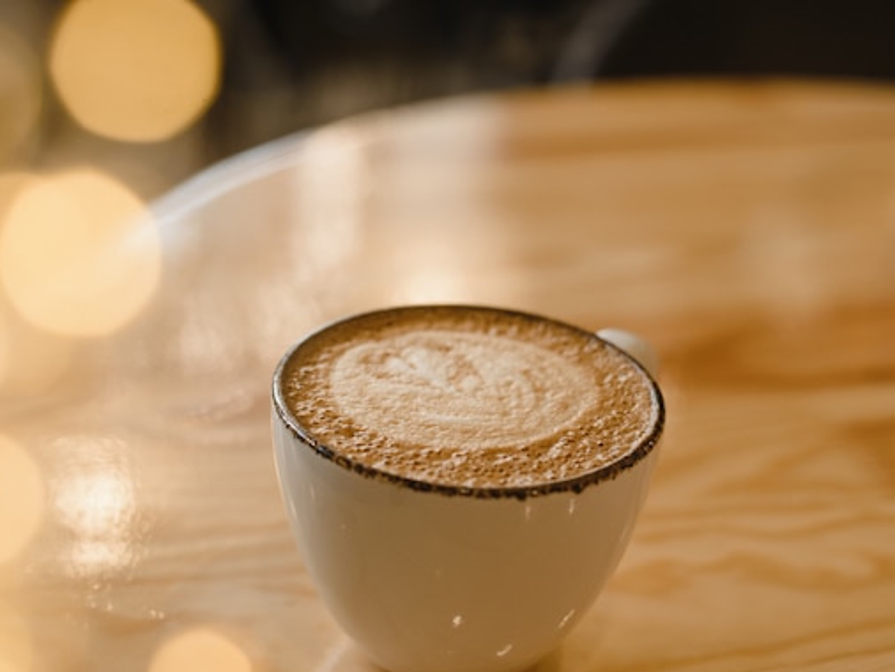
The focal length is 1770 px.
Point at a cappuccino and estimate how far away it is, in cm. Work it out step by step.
Pixel: (469, 398)
Endpoints: (275, 384), (660, 416)
Size in the image = √((660 − 275)² + (416 − 384)²) = 386 px
True size ≈ 9.8 cm
Depth = focal length × true size / size in the image = 1770 × 9.8 / 386 = 44.9 cm
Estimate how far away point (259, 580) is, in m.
0.487
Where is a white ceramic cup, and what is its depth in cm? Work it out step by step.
Pixel: (457, 552)
Endpoints: (305, 559), (627, 542)
Size in the image = √((627 − 305)² + (559 − 542)²) = 322 px
True size ≈ 7.7 cm
Depth = focal length × true size / size in the image = 1770 × 7.7 / 322 = 42.3 cm
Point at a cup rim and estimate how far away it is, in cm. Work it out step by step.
Pixel: (460, 488)
Endpoints: (273, 397), (662, 435)
Size in the image = √((662 − 273)² + (435 − 397)²) = 391 px
True size ≈ 9.1 cm
Depth = focal length × true size / size in the image = 1770 × 9.1 / 391 = 41.2 cm
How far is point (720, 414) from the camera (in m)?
0.578
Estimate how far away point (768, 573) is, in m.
0.498
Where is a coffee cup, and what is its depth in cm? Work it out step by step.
Pixel: (464, 480)
Endpoints: (329, 607), (619, 331)
Size in the image = √((619 − 329)² + (607 − 331)²) = 400 px
True size ≈ 9.7 cm
Depth = focal length × true size / size in the image = 1770 × 9.7 / 400 = 42.9 cm
